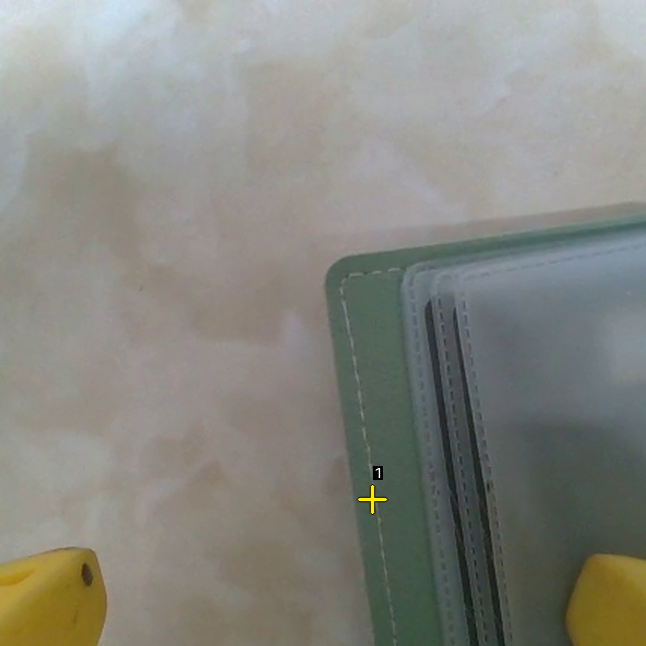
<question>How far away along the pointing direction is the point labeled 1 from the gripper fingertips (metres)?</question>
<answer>0.009</answer>
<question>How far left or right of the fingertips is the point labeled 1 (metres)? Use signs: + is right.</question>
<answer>0.005</answer>
